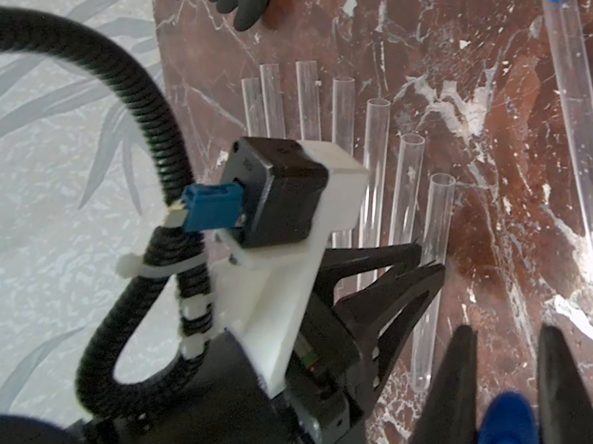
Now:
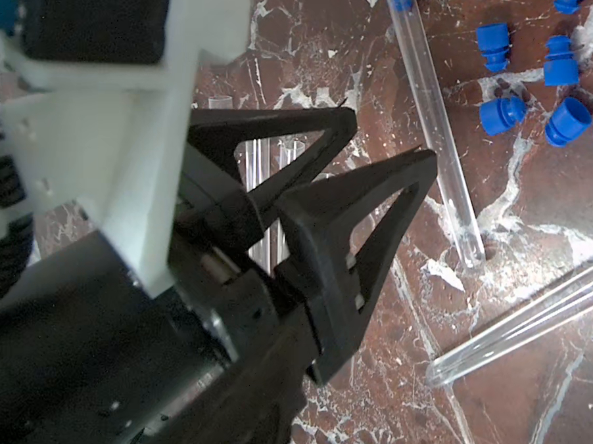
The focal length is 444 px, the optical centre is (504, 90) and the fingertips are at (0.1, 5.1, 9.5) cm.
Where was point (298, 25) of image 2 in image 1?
[429, 9]
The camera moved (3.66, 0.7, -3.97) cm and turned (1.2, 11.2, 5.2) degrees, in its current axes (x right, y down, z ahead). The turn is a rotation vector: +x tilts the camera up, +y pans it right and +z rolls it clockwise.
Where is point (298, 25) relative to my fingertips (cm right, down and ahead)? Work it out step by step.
Same point in image 1: (429, 9)
Lens distortion: small
Corrected for the turn = (429, 9) rotated by (-1.2, -11.2, -5.2) degrees = (329, 26)
Disparity in x = 329 - 298 = 31 px
Pixels from centre = 329 - 504 = -175 px
Depth = (focal length * move right - pixels from centre * move ahead) / disparity = (444 * 3.66 - (-175) * (-3.97)) / 31 = (1625.04 - 694.75) / 31 = 930.29 / 31 = 30.0 cm
Right of the camera ≈ -13.9 cm
Down from the camera ≈ -4.2 cm
From the fingertips = (right, down, depth) - fingertips = (-13.9, -4.2, 30.0) - (0.1, 5.1, 9.5) = (-14.0, -9.3, 20.5) cm
If I closed now, would that point be between the fingertips? no
